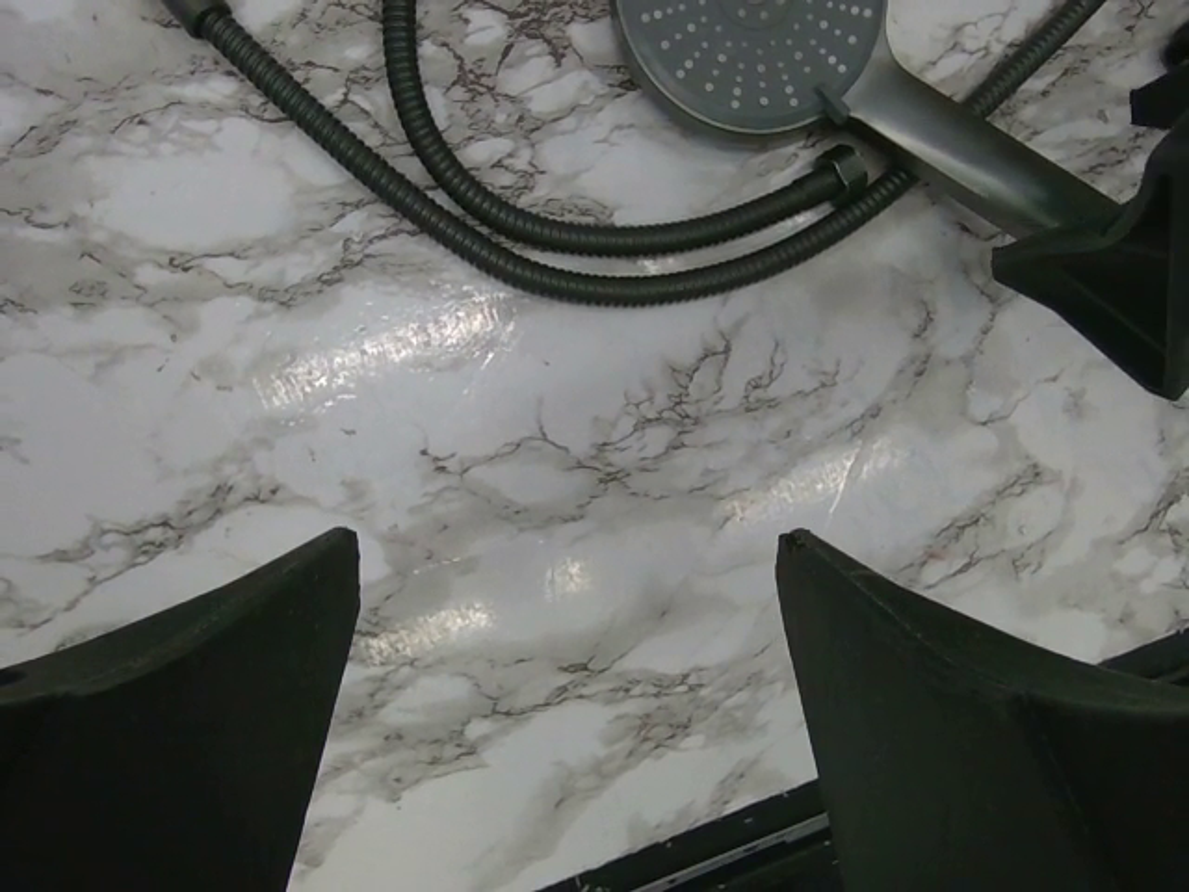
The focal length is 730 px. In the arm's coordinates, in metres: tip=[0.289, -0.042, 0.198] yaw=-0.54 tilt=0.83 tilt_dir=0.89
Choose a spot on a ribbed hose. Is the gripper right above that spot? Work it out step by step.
Ribbed hose: pixel (543, 279)
Going straight down, the gripper lands at: (522, 475)
Offset right in the picture ≈ 0.009 m
Offset up in the picture ≈ 0.085 m
Picture right, in the arm's axes = (cos(yaw), sin(yaw)) = (cos(-0.54), sin(-0.54)) = (0.858, -0.514)
Picture up, in the arm's axes = (-sin(yaw), cos(yaw)) = (0.514, 0.858)
Move = offset right * picture right + offset up * picture up = 0.009 * (0.858, -0.514) + 0.085 * (0.514, 0.858) = (0.051, 0.068) m
Target = tip + move = (0.289, -0.042) + (0.051, 0.068) = (0.340, 0.026) m
Distance to move = sqrt(0.051^2 + 0.068^2) = 0.085 m
Lined up (within 0.02 m)? 0.085 >= 0.02, so no
